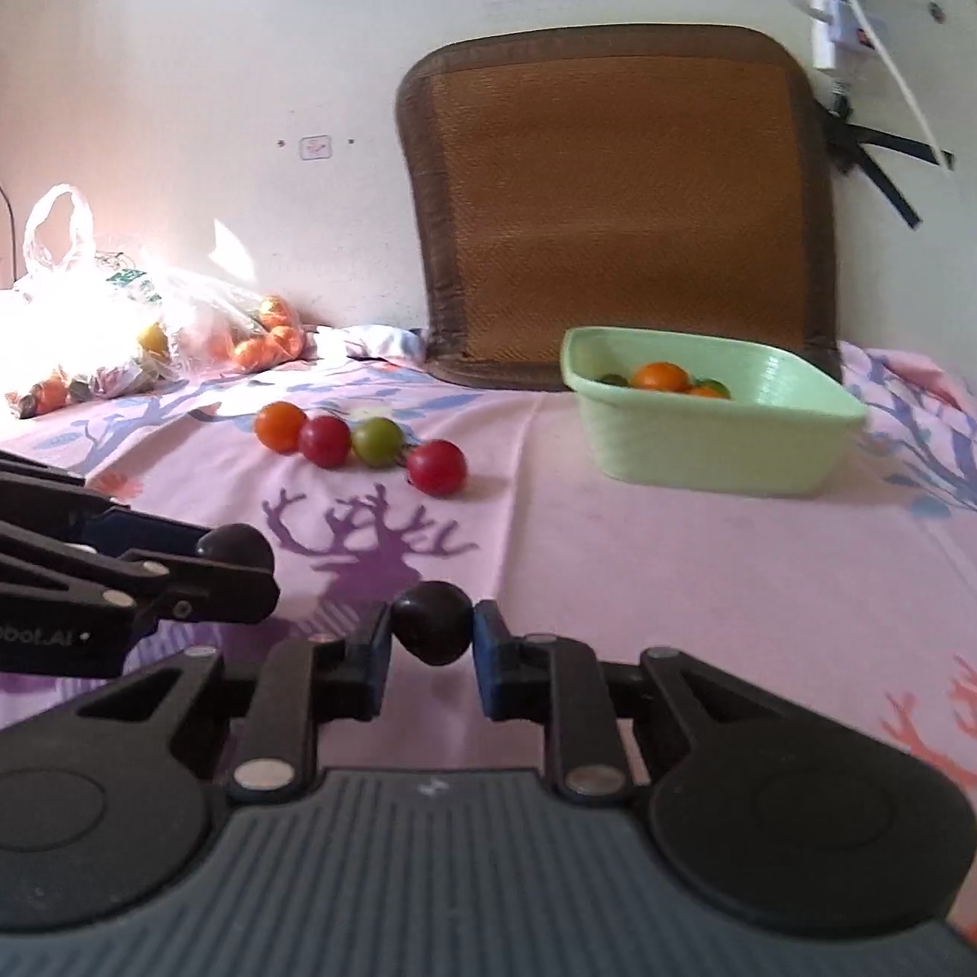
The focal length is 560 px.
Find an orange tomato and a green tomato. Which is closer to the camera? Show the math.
Orange tomato: at (665, 371), depth ≈ 34.1 cm
Green tomato: at (376, 439), depth ≈ 28.7 cm
Depths: 28.7 < 34.1
Closer: green tomato
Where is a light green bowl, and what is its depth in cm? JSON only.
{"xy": [781, 436], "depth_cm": 22.7}
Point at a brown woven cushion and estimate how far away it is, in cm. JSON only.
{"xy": [631, 174], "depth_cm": 39.2}
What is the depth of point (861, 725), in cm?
12.6
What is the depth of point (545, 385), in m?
0.420
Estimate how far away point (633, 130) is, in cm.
37.2
